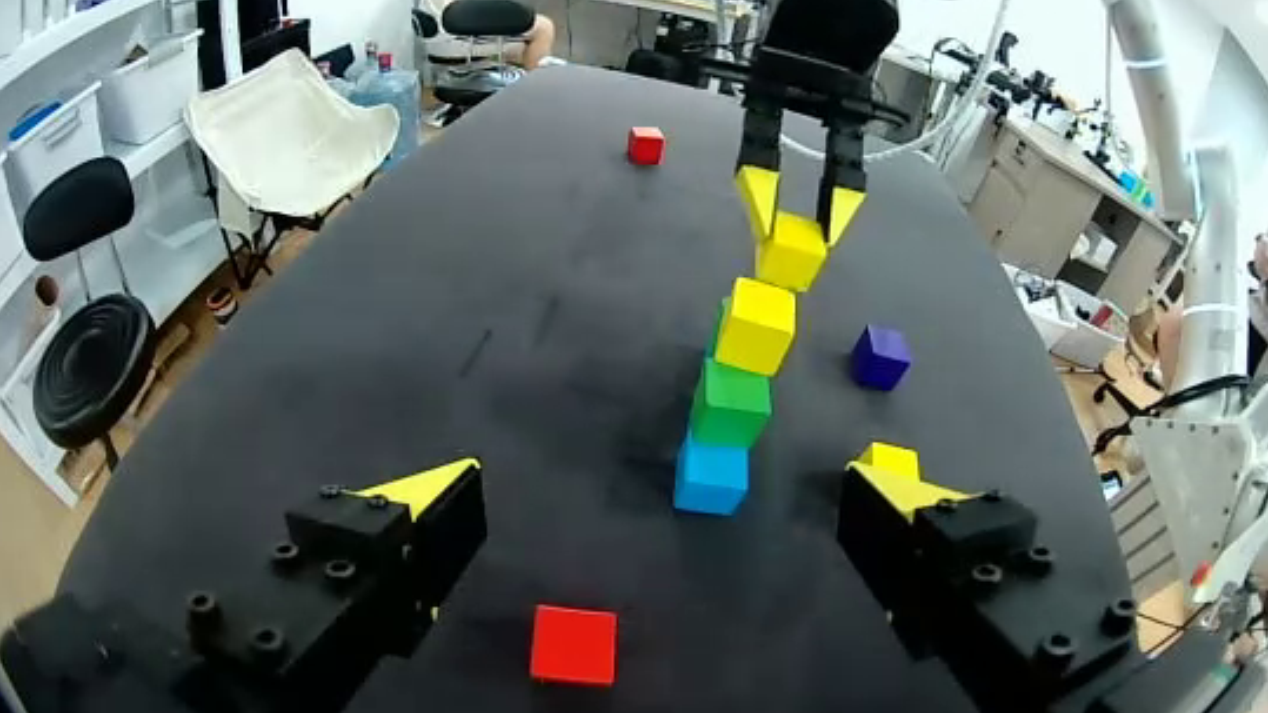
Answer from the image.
Pulled directly away from the camera, would the yellow cube near (756,337) lead the way ahead of the red cube near (572,641)?
Answer: Yes
If the photo is rotated 90 degrees clockwise, which ends up farther left: the red cube near (572,641) or the purple cube near (881,358)?
Answer: The red cube
Would a rightward swipe starting at the red cube near (572,641), as seen by the camera, head toward the purple cube near (881,358)?
Answer: Yes
